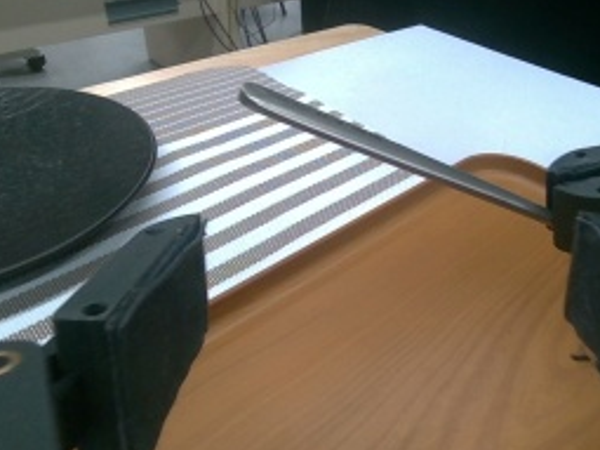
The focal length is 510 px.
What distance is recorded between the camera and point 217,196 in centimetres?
31.3

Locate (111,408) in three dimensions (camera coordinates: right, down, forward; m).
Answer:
(-0.025, 0.024, 0.069)

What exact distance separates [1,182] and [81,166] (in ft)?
0.145

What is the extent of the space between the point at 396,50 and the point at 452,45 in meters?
0.072

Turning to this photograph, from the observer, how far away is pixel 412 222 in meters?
0.292

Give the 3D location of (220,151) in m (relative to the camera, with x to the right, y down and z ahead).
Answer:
(-0.054, -0.051, 0.355)

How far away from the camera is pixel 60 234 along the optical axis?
0.841 ft

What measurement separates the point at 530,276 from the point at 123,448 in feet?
0.771

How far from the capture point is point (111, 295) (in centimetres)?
7.2

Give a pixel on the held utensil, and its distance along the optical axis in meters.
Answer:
(387, 149), 0.129 meters

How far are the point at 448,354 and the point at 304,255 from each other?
8.3 cm

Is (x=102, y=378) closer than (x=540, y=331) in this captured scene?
Yes

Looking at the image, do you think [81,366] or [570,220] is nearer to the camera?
[81,366]

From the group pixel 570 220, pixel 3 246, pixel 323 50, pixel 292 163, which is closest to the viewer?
pixel 570 220

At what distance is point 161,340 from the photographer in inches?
3.15

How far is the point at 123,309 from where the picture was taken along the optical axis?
0.229 feet

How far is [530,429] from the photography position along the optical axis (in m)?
0.190

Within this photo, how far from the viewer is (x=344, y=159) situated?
0.353m
